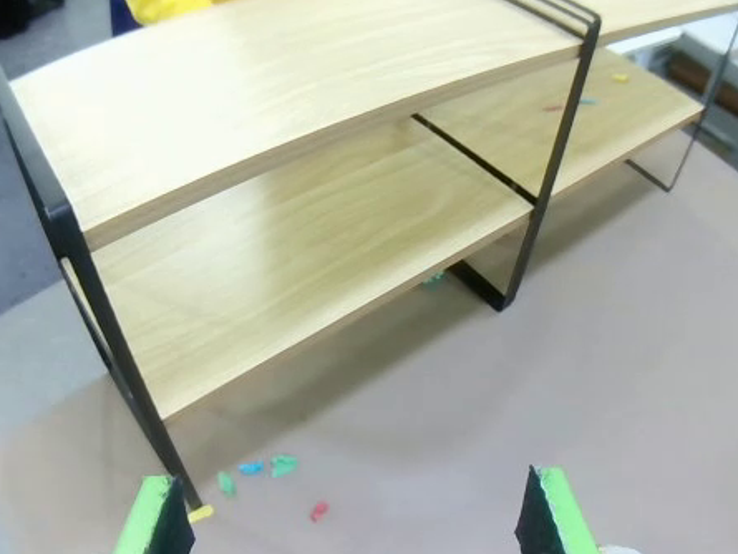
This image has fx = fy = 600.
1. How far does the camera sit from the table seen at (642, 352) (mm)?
658 millimeters.
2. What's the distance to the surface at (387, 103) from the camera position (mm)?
348 millimeters.
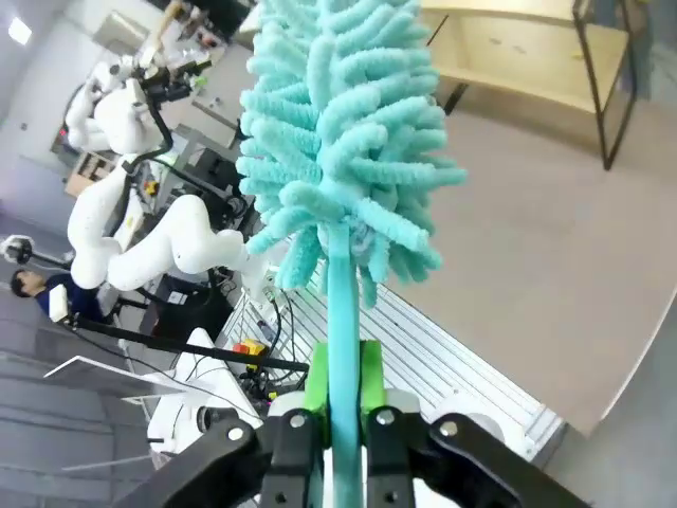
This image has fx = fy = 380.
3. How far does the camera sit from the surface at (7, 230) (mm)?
4294 millimeters.
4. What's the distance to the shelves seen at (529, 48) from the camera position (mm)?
534 millimeters.
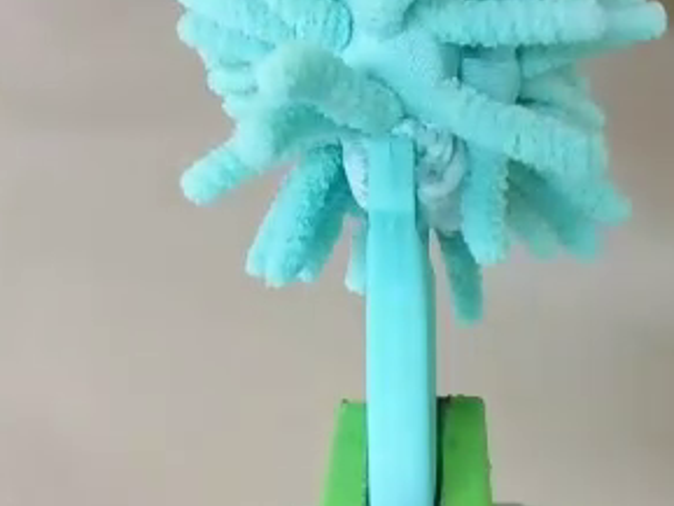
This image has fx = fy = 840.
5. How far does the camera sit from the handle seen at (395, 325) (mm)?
118 millimeters.
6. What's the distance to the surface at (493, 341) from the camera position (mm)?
388 millimeters.
